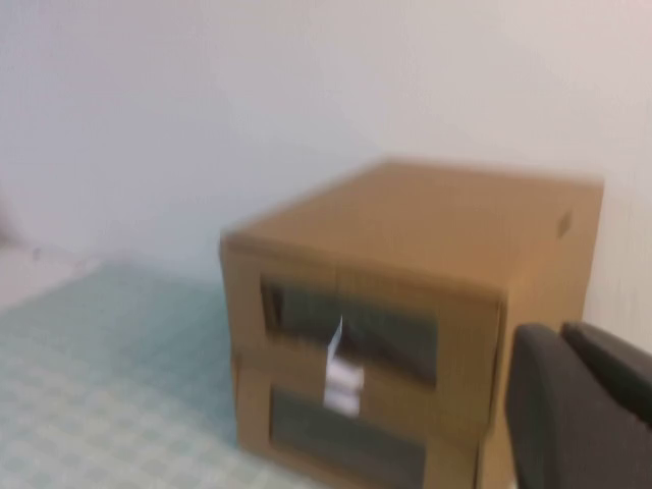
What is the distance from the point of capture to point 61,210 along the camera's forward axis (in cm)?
123.2

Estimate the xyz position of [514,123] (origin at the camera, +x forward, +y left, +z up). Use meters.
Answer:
(0.705, -0.224, 0.146)

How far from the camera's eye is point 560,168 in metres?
0.700

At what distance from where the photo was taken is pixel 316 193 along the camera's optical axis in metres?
0.671

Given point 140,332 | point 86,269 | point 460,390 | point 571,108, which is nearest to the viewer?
point 460,390

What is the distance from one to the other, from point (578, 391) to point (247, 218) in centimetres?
92.1

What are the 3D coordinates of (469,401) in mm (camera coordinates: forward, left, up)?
(494, -121, -120)

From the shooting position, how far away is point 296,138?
0.865 m

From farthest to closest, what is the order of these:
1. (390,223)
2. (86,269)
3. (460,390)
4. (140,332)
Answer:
(86,269), (140,332), (390,223), (460,390)

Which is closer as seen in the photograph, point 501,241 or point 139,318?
point 501,241

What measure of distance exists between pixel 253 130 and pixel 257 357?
0.401 meters

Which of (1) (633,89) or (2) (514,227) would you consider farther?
(1) (633,89)

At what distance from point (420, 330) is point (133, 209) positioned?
2.503 feet

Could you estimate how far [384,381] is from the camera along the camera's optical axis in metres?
0.537

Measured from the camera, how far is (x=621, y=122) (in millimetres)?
650

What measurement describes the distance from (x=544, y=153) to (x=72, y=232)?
3.044 feet

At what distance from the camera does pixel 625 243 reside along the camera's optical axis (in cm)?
70.7

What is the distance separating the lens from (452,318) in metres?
0.466

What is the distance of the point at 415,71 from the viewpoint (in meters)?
0.740

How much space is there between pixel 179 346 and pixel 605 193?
61.6cm

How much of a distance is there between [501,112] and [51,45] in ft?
2.539

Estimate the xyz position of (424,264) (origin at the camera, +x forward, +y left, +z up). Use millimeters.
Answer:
(486, -84, -10)

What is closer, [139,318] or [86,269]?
[139,318]
